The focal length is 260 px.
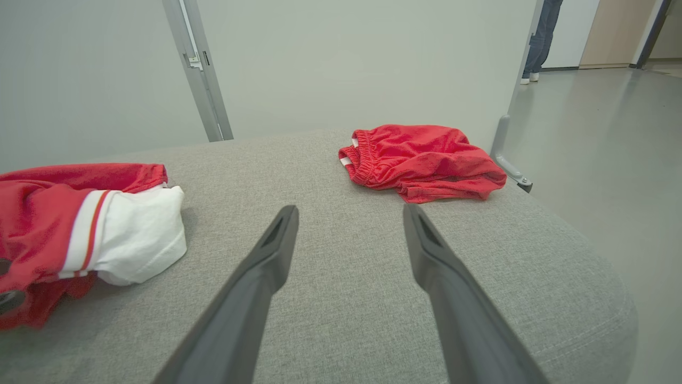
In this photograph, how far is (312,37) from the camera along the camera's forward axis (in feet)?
2.212

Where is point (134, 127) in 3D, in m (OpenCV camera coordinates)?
(-0.551, -0.176, 0.686)

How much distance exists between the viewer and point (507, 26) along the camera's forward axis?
30.78 inches

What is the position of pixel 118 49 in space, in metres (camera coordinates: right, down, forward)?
(-0.516, -0.334, 0.584)

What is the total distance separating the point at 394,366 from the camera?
0.178 meters

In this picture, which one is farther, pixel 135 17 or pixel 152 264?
pixel 135 17

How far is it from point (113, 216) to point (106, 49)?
24.48 inches

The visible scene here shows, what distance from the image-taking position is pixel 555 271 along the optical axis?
23.5cm

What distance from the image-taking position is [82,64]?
1.906 feet

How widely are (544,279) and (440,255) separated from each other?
220mm

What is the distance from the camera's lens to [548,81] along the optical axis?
2.936 m

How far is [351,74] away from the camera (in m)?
0.749

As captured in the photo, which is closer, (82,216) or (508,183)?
(82,216)

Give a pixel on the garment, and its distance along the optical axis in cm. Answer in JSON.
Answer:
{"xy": [80, 224], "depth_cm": 19.2}

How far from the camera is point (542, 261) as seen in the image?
0.243 m

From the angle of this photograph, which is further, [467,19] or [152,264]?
[467,19]

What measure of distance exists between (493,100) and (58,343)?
114.9 cm

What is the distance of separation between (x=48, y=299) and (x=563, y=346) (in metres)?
0.399
